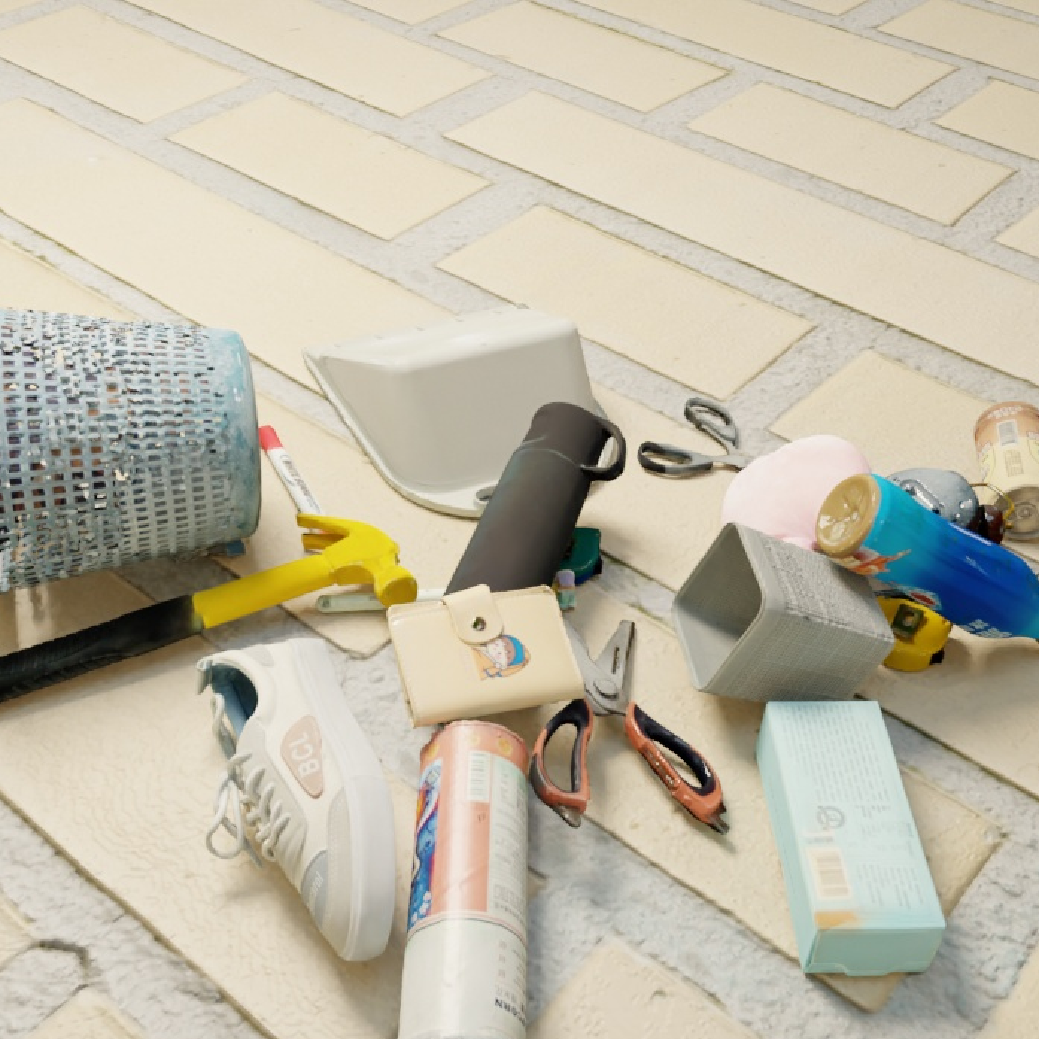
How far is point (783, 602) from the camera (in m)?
0.875
